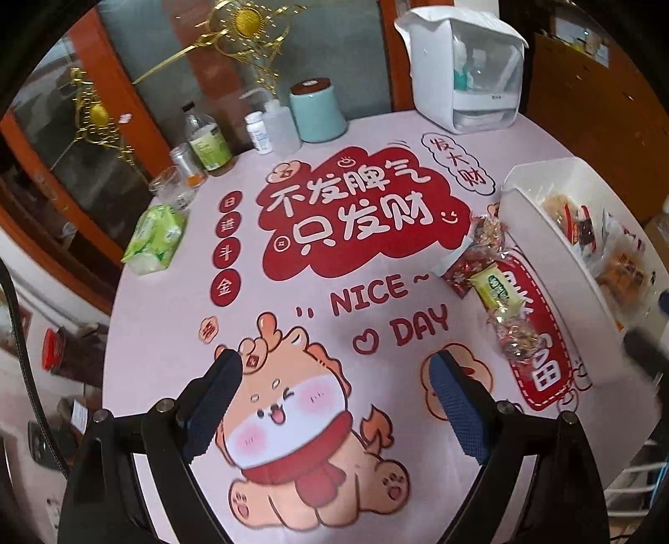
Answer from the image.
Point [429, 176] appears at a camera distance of 39.5 cm.
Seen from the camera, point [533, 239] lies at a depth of 25.3 cm.
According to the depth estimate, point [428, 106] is 44.5 cm from the camera.
